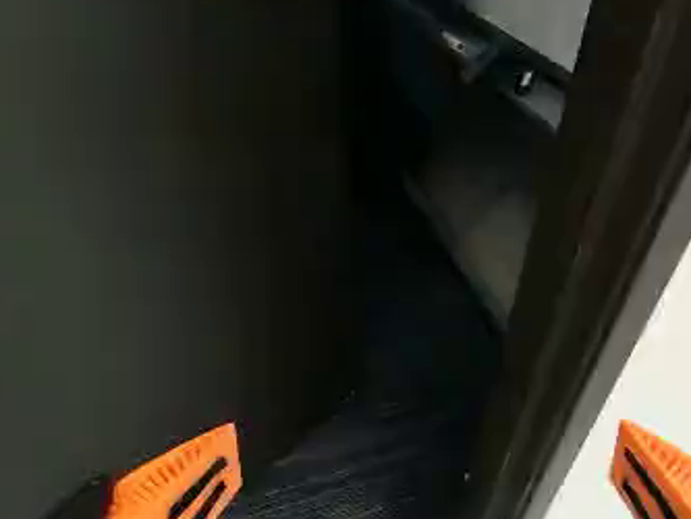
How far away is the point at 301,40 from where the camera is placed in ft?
2.241

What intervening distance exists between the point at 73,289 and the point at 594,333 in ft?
1.838

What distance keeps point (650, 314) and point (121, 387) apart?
0.659 m

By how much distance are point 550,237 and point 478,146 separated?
3.552ft

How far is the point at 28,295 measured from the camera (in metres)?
0.581

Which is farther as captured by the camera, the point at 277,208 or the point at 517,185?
the point at 517,185

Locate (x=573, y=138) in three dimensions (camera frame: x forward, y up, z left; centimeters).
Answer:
(38.4, 9.6, -18.0)

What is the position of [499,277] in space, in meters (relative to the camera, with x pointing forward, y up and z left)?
(1.386, -0.050, -0.441)

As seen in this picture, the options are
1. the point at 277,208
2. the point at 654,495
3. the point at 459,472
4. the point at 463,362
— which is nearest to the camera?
the point at 654,495

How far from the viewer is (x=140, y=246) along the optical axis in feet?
2.105

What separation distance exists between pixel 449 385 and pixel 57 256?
2.947 ft

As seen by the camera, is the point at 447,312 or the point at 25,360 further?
the point at 447,312

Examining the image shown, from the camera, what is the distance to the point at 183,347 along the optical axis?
0.752 metres

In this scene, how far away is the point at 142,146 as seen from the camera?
1.954 feet

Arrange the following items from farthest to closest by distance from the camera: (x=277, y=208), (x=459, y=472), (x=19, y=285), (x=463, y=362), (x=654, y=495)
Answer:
(x=463, y=362), (x=459, y=472), (x=277, y=208), (x=19, y=285), (x=654, y=495)

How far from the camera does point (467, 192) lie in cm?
155.6

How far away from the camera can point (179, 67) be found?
1.933 ft

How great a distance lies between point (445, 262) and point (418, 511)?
2.803ft

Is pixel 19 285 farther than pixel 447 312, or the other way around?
pixel 447 312

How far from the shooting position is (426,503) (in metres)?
0.961

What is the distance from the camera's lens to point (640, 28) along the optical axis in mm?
305

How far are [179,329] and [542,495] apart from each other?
0.538m

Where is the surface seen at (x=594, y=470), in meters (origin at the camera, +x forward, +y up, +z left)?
(0.562, -0.265, -0.312)
